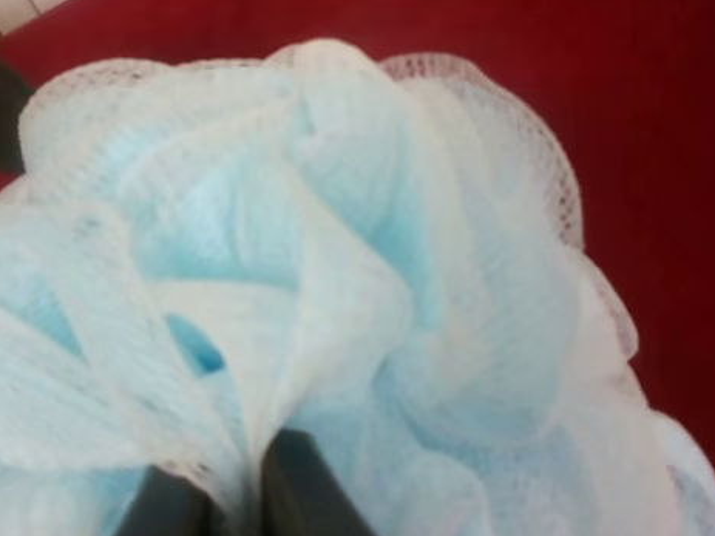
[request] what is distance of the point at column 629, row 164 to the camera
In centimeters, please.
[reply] 45.3 cm
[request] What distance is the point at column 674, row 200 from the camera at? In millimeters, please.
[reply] 439 mm
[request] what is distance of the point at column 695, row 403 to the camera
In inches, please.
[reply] 15.4 in
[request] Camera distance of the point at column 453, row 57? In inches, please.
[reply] 19.3 in
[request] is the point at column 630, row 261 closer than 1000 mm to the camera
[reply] yes
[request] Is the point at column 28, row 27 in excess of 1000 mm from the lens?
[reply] no
